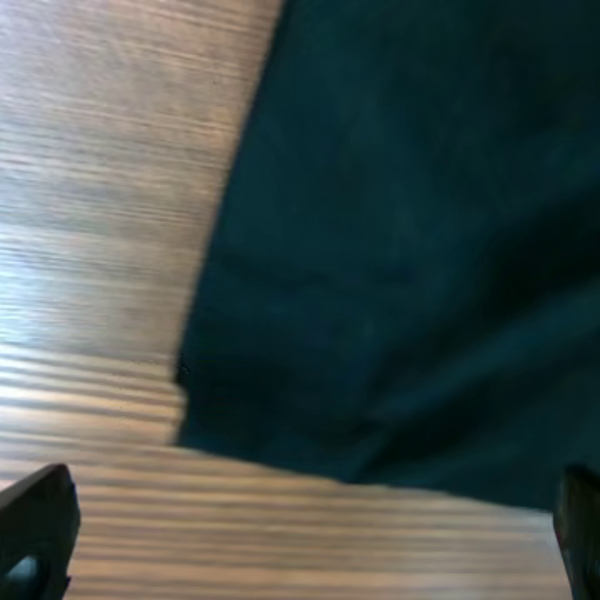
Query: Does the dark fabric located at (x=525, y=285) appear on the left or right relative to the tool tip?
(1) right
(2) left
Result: 1
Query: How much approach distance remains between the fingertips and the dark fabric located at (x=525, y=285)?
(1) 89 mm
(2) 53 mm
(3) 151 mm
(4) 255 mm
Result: 1
